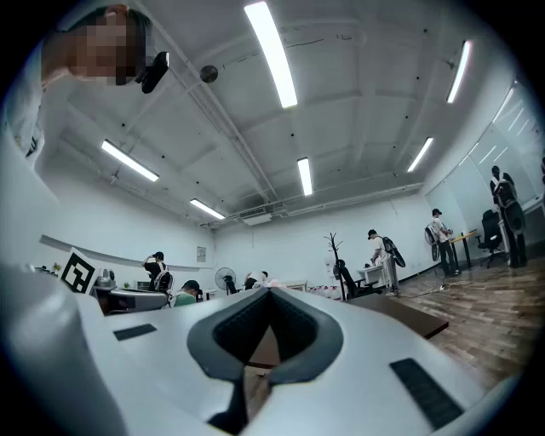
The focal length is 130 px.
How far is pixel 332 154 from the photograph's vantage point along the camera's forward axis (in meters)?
2.86

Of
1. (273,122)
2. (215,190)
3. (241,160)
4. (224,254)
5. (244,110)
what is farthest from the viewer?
(224,254)

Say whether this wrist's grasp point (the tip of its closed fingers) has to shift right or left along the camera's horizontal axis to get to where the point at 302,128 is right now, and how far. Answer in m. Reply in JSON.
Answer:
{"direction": "right", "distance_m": 0.610}

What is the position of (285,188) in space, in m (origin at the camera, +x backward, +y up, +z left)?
(-3.777, 1.022, -0.401)

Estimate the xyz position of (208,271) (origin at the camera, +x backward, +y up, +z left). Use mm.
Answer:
(-4097, -1701, 2245)

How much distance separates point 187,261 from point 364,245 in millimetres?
5141

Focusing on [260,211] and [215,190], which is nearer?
[215,190]

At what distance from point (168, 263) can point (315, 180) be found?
4.80 metres

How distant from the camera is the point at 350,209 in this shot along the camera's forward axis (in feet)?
11.56

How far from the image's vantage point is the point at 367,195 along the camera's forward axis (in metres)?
3.04

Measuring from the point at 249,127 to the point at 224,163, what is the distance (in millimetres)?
947

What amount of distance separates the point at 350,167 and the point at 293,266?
3.36m

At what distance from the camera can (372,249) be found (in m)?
2.96

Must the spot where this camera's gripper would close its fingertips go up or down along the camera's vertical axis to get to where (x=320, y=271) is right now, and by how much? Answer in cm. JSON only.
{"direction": "down", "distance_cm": 127.3}

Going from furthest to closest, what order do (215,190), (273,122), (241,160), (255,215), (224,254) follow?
1. (224,254)
2. (255,215)
3. (215,190)
4. (241,160)
5. (273,122)

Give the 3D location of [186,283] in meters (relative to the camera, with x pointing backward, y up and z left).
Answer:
(-1.267, -0.718, 1.000)

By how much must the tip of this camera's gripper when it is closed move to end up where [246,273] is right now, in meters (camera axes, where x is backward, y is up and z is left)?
(-3.837, -1.590, 0.821)

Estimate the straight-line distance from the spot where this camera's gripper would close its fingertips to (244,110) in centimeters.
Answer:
254.4

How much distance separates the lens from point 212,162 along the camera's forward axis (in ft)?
8.04

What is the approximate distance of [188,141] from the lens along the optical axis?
190.2 cm

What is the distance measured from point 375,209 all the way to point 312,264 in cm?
253.2

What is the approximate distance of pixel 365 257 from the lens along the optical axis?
2966 millimetres

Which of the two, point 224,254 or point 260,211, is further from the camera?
point 224,254

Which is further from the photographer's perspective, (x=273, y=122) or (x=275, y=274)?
(x=275, y=274)

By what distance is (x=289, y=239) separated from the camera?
3862 mm

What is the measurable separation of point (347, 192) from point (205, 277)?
5.41 metres

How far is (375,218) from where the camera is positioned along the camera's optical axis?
3.19 metres
